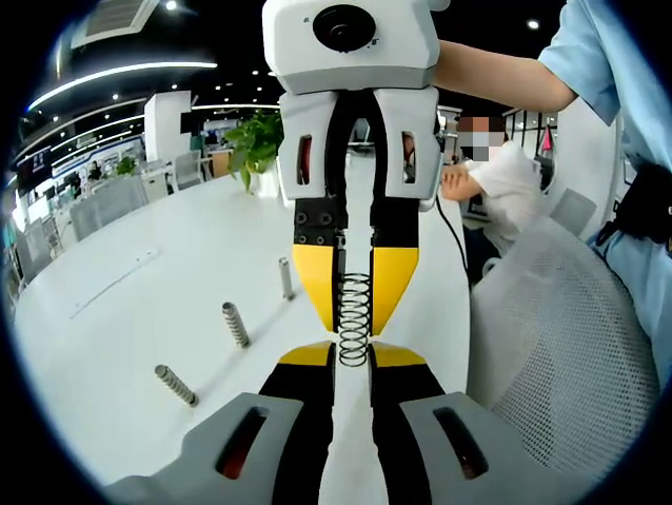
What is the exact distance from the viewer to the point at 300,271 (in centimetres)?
10.7

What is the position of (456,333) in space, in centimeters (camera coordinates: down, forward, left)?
(9.8, 22.5, -14.2)

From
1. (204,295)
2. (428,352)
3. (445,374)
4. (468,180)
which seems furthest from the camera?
(468,180)

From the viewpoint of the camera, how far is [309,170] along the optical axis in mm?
104

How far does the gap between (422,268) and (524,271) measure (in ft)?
0.56

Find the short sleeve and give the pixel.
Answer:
(600, 56)

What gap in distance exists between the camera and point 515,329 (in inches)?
6.68

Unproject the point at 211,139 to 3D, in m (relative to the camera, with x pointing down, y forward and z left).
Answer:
(-2.926, 4.660, 3.326)

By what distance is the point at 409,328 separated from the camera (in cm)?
24.0

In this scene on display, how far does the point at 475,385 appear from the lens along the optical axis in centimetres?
17.7

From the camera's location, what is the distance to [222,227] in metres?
0.49

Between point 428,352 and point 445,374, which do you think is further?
point 428,352

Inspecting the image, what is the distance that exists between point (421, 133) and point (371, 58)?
4.3cm

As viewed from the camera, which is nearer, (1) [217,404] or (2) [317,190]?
(2) [317,190]

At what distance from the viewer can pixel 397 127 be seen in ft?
0.29

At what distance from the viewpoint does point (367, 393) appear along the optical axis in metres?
0.17

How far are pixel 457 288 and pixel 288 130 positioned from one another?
31.0 cm

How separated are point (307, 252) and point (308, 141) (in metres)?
0.06
